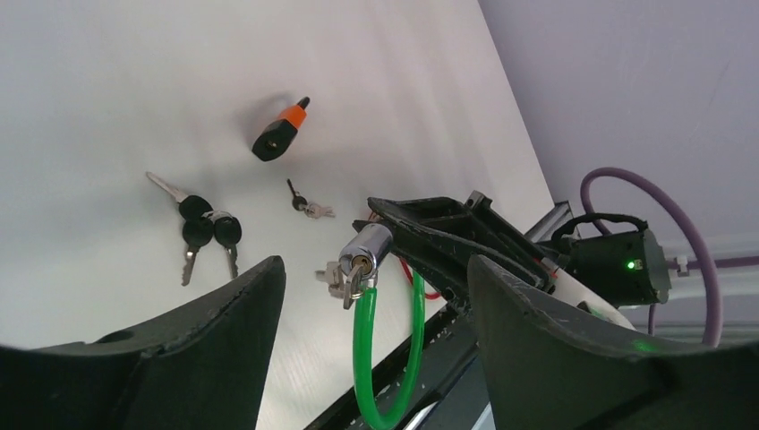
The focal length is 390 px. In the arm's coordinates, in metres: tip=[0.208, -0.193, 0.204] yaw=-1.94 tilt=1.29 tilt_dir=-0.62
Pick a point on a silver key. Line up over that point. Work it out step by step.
Silver key: pixel (314, 210)
Going straight down, the gripper lands at: (205, 300)
Offset right in the image ≈ 0.090 m
Offset up in the image ≈ 0.091 m
Image right, in the arm's axes = (cos(yaw), sin(yaw)) = (cos(-1.94), sin(-1.94)) = (-0.361, -0.933)
Image up, in the arm's axes = (-sin(yaw), cos(yaw)) = (0.933, -0.361)
Move = offset right × image right + offset up × image up = 0.090 × (-0.361, -0.933) + 0.091 × (0.933, -0.361) = (0.052, -0.117) m
Target = tip + move = (0.208, -0.193) + (0.052, -0.117) = (0.260, -0.310) m
Distance to move = √(0.052² + (-0.117)²) = 0.128 m
Lined up before moving (within 0.02 m)? 0.128 ≥ 0.02, so no
